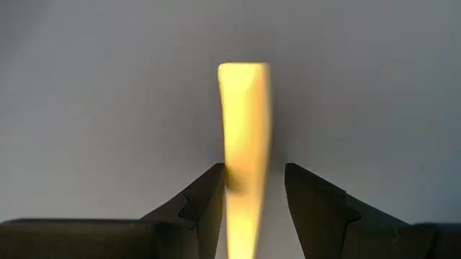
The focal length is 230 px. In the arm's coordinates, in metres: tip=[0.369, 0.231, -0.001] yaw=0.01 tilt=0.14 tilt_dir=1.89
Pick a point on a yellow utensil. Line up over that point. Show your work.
Yellow utensil: pixel (245, 129)
Spot straight below the gripper: (254, 172)
Offset right in the image ≈ -0.005 m
Offset up in the image ≈ 0.023 m
Image right, in the arm's axes = (cos(yaw), sin(yaw)) = (cos(0.01), sin(0.01)) = (1.000, 0.010)
Image up, in the arm's axes = (-sin(yaw), cos(yaw)) = (-0.010, 1.000)
Move = offset right · image right + offset up · image up = -0.005 · (1.000, 0.010) + 0.023 · (-0.010, 1.000) = (-0.005, 0.023) m
Goal = tip + move = (0.369, 0.231) + (-0.005, 0.023) = (0.364, 0.254) m
Length of the move = √((-0.005)² + 0.023²) = 0.024 m
Lined up to begin with (within 0.02 m)? 0.024 ≥ 0.02, so no
